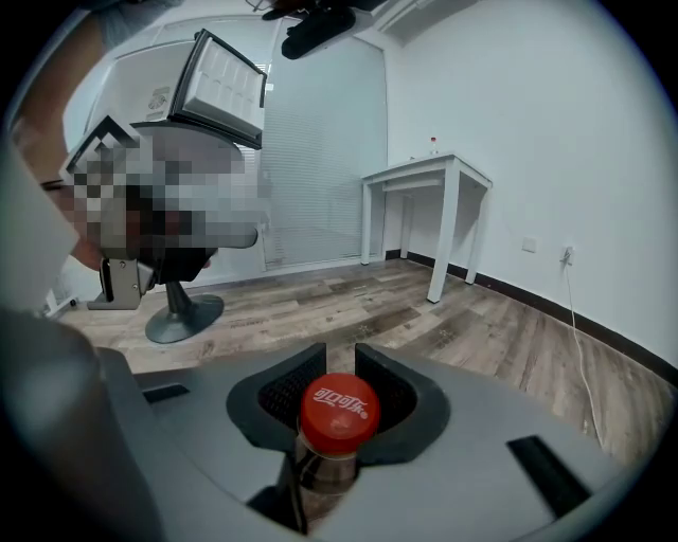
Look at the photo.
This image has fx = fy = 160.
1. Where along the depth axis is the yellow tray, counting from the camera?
Not in this picture
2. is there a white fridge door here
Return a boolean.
False
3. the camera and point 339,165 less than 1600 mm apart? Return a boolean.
True
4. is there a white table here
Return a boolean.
True
